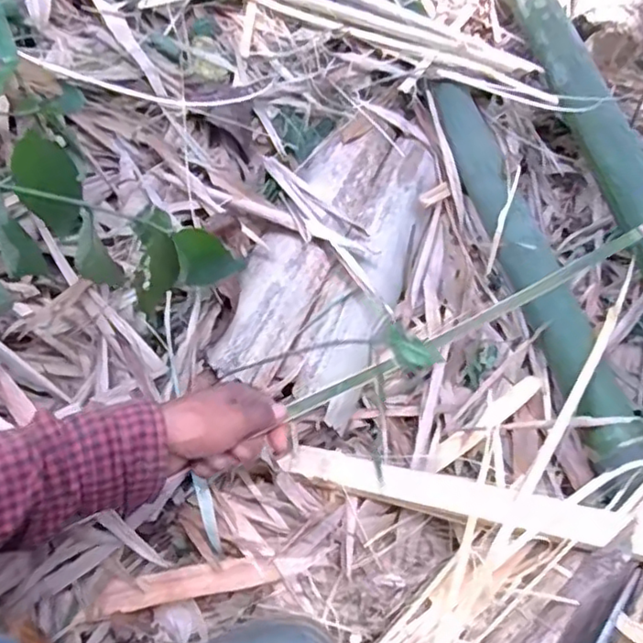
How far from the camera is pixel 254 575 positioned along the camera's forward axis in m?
0.51

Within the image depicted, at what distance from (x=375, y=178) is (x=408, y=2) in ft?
0.96

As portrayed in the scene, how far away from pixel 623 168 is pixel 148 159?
55.1 cm

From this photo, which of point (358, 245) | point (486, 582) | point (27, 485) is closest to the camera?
point (27, 485)

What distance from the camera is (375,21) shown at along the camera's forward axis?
2.859ft

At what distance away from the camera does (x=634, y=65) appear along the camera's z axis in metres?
0.92

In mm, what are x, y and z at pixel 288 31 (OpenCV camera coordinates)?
(-45, -405, 875)

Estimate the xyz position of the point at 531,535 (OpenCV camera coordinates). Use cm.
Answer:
(18.0, 18.3, 53.5)

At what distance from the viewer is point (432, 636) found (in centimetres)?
49.8

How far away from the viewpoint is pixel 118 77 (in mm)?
753

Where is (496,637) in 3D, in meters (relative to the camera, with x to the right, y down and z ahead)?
(0.139, 0.251, 0.498)

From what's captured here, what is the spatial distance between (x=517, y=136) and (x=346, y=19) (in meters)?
0.29

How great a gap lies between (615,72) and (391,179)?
16.57 inches

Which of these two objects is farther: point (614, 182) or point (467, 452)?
point (614, 182)

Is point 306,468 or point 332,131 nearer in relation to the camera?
point 306,468

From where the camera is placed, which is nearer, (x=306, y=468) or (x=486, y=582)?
(x=486, y=582)

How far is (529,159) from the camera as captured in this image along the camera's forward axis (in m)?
0.81

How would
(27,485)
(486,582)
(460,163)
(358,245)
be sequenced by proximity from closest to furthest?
(27,485)
(486,582)
(358,245)
(460,163)

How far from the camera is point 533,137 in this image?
2.701 ft

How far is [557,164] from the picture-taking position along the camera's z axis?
80.5 centimetres

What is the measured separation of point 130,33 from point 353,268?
425 mm

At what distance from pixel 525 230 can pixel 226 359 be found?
0.38m

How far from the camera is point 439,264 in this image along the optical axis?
2.461 ft
